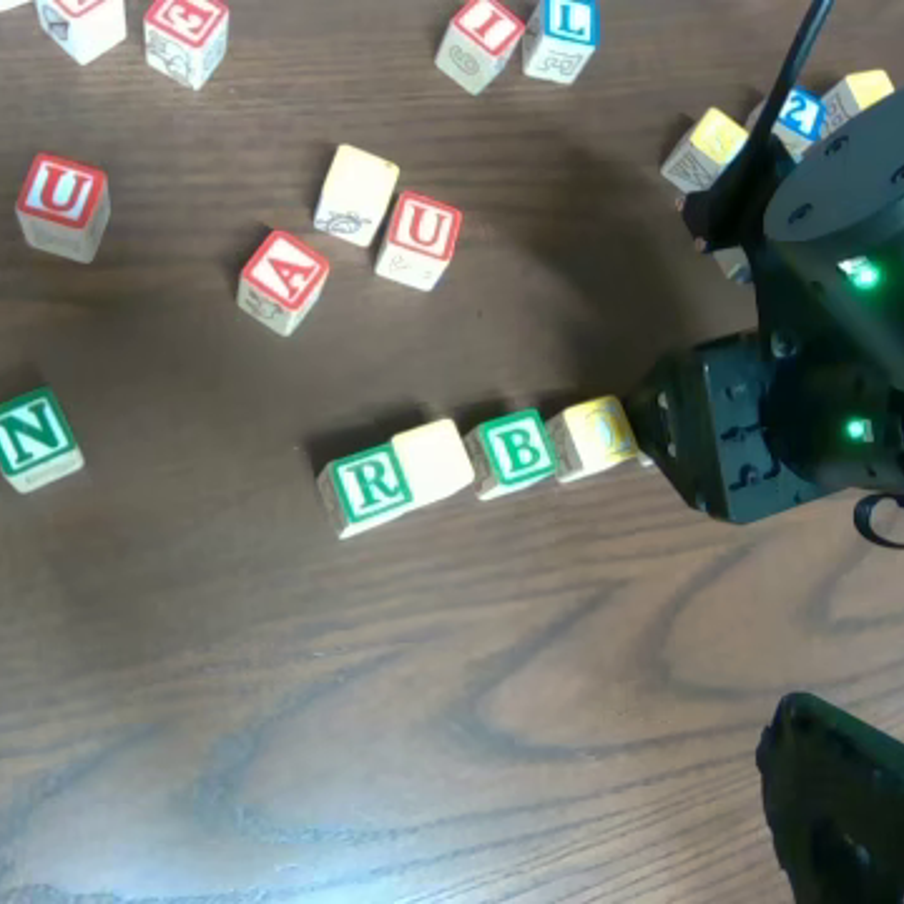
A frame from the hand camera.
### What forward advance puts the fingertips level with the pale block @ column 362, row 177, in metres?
0.323 m.

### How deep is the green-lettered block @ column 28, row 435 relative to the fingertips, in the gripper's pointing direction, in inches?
8.5 in.

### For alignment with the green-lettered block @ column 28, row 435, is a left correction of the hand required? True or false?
True.

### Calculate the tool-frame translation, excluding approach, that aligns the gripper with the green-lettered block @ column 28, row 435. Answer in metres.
0.128 m to the left and 0.061 m down.

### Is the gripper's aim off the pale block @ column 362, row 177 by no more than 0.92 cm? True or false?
False.

